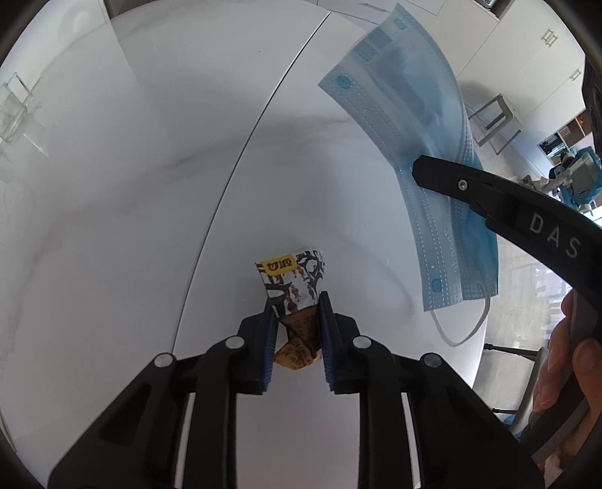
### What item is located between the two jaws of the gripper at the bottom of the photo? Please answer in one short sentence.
A small crumpled wrapper with a printed pattern is between the two jaws.

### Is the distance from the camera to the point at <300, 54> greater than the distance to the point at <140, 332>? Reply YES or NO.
YES

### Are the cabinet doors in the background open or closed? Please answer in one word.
Closed

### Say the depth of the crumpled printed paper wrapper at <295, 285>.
11.3 centimeters

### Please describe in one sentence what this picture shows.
A black gripper is positioned around a small crumpled printed wrapper over a white table, while a hand-held black tool at the right holds a blue face mask.

